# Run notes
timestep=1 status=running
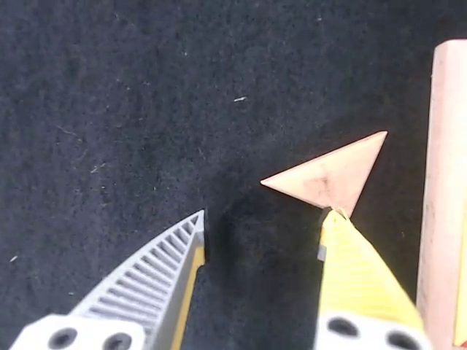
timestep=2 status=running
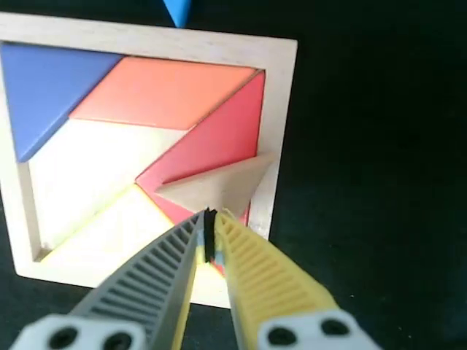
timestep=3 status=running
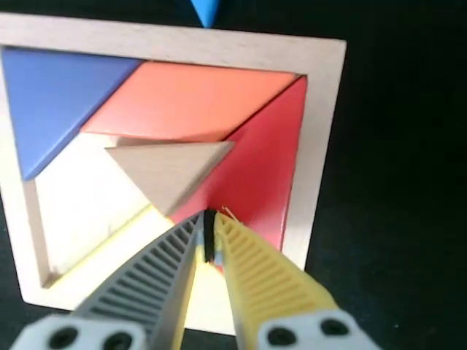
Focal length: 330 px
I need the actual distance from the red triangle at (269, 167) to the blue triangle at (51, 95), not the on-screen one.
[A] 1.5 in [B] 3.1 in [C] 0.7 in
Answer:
B
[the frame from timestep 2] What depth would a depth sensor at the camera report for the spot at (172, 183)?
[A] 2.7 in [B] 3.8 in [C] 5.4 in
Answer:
C
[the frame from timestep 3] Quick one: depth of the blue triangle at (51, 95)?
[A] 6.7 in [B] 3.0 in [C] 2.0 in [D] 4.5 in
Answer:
D
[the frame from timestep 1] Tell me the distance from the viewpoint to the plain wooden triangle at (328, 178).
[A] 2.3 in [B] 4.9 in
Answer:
B
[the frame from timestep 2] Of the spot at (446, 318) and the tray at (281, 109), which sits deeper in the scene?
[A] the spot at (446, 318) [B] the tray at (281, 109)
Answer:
A
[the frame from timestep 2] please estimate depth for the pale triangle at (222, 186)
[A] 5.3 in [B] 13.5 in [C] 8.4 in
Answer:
A
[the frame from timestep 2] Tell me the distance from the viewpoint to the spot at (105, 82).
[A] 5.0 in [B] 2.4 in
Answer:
A
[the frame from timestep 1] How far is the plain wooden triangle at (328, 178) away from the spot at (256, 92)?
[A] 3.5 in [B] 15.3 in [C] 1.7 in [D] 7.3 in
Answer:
C
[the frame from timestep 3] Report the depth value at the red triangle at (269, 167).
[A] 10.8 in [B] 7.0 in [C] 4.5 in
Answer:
C
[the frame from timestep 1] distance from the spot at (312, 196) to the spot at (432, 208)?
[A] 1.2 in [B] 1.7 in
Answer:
B
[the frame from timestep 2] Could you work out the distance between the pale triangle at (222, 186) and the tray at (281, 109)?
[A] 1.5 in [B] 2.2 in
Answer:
A
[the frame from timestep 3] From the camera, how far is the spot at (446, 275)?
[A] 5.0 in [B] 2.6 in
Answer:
A
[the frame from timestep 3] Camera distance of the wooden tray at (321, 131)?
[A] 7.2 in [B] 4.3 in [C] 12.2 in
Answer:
B
